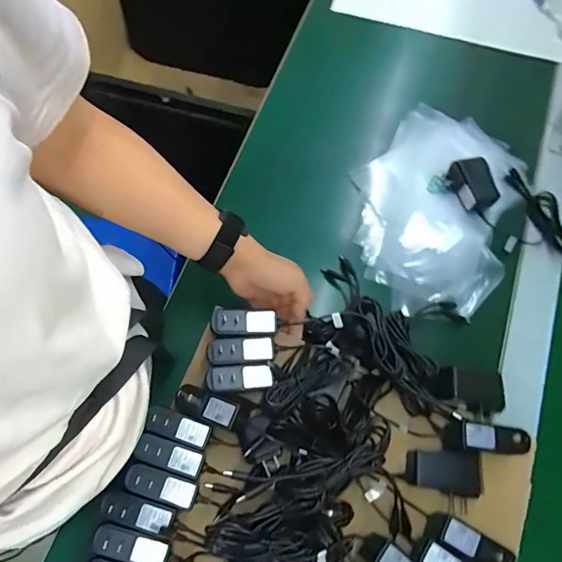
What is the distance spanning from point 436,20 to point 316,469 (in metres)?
0.932

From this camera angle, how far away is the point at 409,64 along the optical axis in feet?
2.597

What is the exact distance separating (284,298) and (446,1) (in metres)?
0.772

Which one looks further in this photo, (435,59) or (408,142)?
(435,59)

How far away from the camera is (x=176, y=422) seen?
424 mm

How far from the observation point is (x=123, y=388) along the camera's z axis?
0.347 m

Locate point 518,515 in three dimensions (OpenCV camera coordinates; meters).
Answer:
(0.247, 0.247, 0.453)

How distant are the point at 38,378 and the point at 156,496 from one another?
231mm

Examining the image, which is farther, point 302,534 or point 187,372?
point 187,372

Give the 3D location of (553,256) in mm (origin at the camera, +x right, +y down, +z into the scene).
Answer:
(353, -27, 604)

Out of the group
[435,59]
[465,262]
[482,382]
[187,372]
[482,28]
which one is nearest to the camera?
[187,372]

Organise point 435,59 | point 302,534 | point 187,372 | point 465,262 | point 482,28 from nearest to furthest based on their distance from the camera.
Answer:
point 302,534, point 187,372, point 465,262, point 435,59, point 482,28

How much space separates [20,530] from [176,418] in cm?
16.3

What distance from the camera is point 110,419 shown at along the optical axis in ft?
1.098

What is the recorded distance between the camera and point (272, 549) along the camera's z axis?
0.355 m

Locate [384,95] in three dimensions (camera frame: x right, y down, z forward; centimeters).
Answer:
(18.0, -32.6, 82.8)

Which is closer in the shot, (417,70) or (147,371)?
(147,371)

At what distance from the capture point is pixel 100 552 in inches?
14.27

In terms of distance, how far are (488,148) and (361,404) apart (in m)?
0.441

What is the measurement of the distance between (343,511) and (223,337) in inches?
8.46

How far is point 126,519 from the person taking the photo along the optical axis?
1.244 ft

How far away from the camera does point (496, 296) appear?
57.6 cm

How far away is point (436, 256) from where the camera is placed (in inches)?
23.03
